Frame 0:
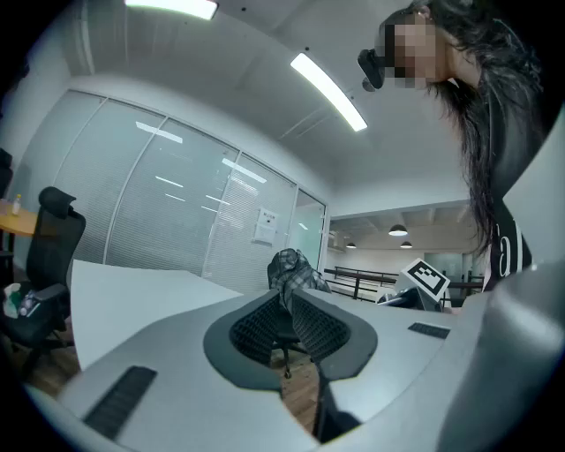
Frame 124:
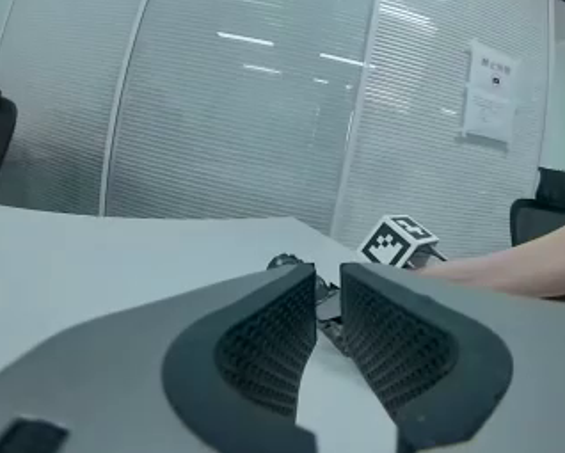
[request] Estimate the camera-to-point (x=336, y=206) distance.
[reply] 1.15 metres.
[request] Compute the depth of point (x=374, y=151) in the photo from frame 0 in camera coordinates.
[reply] 2.32 metres.
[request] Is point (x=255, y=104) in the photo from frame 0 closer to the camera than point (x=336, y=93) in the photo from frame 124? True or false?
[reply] False.
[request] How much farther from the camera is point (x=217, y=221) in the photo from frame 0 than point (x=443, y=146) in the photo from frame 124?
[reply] 0.40 metres.
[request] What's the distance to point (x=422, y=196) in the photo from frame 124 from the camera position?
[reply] 1.13 metres.
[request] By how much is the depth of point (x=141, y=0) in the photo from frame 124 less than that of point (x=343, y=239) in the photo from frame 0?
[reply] 3.54 metres.
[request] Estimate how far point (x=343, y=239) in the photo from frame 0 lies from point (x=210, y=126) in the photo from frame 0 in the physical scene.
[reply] 4.70 metres.
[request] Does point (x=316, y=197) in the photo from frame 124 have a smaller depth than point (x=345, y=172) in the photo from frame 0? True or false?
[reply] True.
